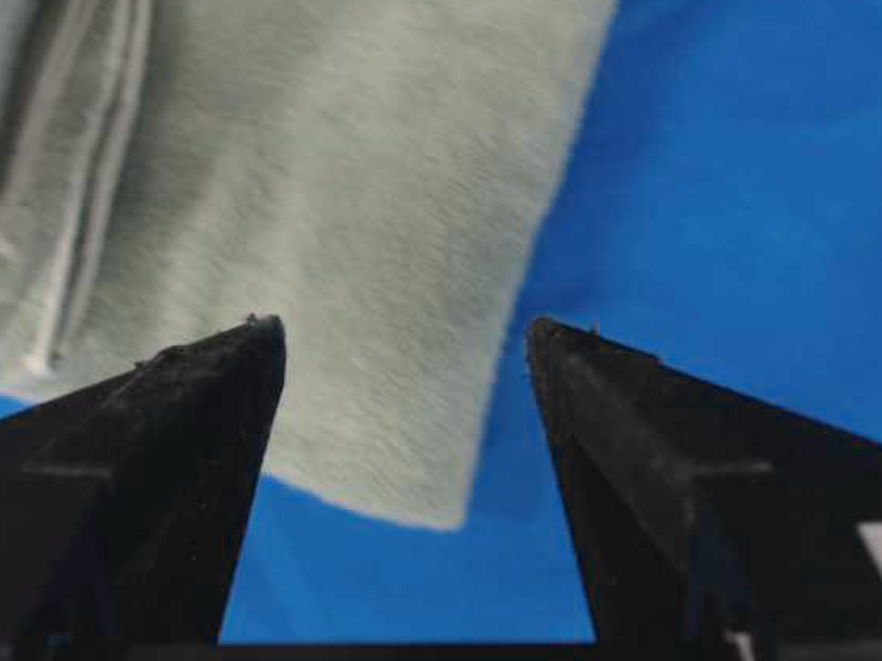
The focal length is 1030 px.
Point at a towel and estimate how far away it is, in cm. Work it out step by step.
Position in the image: (333, 155)
Opposite edges: (36, 72), (538, 220)
Apparent span = √((538 - 36)² + (220 - 72)²) = 523 px
True span ≈ 17.6 cm
Depth = focal length × true span / apparent span = 1030 × 17.6 / 523 = 34.7 cm
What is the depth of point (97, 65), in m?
0.34
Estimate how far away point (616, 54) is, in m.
0.35
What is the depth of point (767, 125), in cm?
32.8
